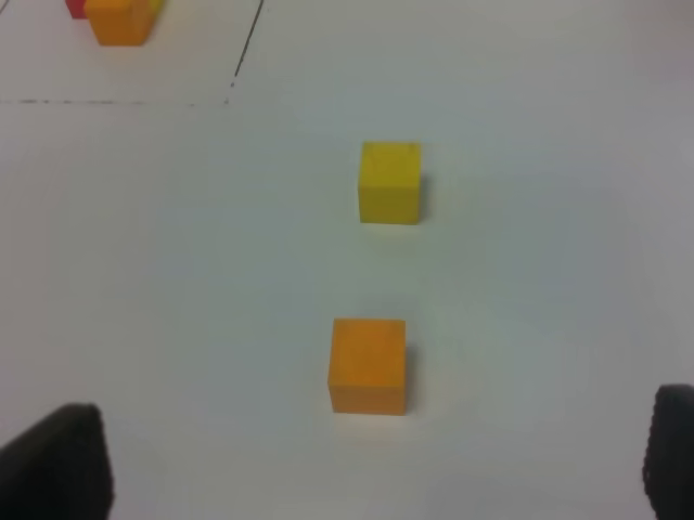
### Fingertips to the yellow cube at 392,181, what's the distance? Tell me briefly.
The fingertips are 315 millimetres from the yellow cube at 392,181.

### Forward gap along the gripper's axis between gripper tips and the orange cube at 369,364? Tell me briefly.
The orange cube at 369,364: 204 millimetres.

